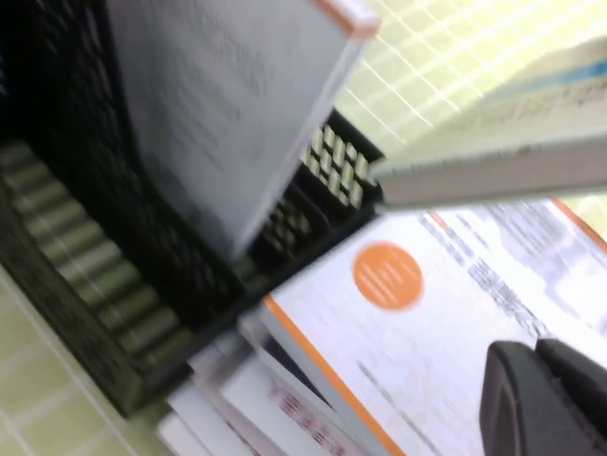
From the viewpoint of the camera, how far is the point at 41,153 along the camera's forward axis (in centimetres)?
48.2

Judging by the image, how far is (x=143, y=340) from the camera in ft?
1.436

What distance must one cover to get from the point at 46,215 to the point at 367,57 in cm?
36.7

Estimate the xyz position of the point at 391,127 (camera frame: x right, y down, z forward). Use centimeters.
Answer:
(8.9, -10.3, 59.8)

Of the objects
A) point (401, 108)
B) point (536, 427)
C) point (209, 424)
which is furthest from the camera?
point (401, 108)

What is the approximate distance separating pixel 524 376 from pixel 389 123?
525 millimetres

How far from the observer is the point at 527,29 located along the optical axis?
2.449 feet

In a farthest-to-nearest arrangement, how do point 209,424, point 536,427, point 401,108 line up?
point 401,108
point 209,424
point 536,427

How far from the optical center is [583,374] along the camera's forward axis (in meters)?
0.096

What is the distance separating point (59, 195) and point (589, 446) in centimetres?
46.8

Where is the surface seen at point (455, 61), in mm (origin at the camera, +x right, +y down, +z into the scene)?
(173, -191, 677)

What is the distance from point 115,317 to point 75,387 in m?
0.057

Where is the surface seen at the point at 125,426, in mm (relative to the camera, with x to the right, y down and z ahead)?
(-128, 143, 427)

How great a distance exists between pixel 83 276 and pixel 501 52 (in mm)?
539

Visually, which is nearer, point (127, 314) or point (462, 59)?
point (127, 314)

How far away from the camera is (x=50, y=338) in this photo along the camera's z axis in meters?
0.447

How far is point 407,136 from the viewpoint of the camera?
0.598 meters

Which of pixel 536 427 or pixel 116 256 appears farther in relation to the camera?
pixel 116 256

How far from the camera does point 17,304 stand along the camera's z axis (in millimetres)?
453

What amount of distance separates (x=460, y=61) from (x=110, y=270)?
0.457m

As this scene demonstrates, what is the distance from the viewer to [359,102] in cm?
60.4

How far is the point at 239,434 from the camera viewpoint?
1.306 ft

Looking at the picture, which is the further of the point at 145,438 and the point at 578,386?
the point at 145,438
